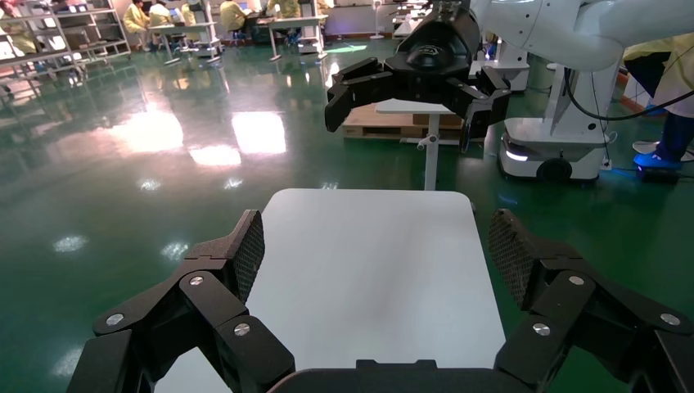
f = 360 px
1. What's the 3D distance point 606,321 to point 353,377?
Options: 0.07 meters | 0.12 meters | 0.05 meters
0.07 meters
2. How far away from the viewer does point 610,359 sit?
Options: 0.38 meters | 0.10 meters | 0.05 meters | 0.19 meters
0.10 meters
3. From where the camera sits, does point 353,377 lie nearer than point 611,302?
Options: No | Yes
Yes
